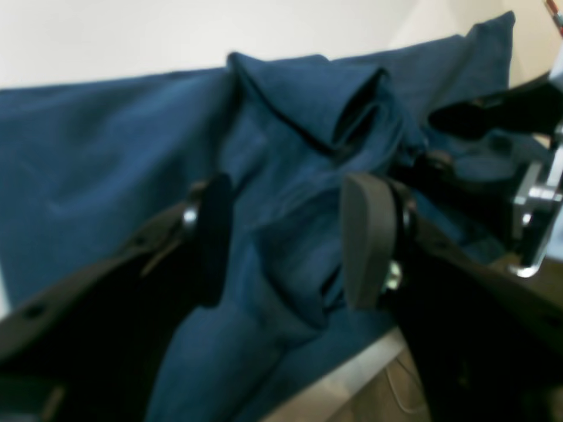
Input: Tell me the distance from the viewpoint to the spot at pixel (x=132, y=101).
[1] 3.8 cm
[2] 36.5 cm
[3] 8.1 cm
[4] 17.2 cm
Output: 4
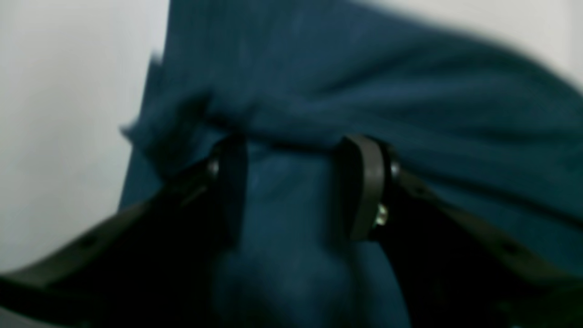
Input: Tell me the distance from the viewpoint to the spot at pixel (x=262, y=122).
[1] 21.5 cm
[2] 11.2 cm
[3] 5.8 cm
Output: 2
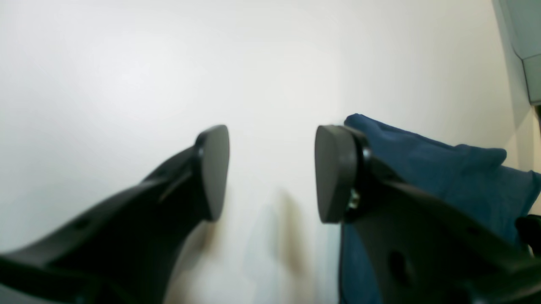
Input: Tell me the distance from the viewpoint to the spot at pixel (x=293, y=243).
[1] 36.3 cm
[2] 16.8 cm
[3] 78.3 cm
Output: 2
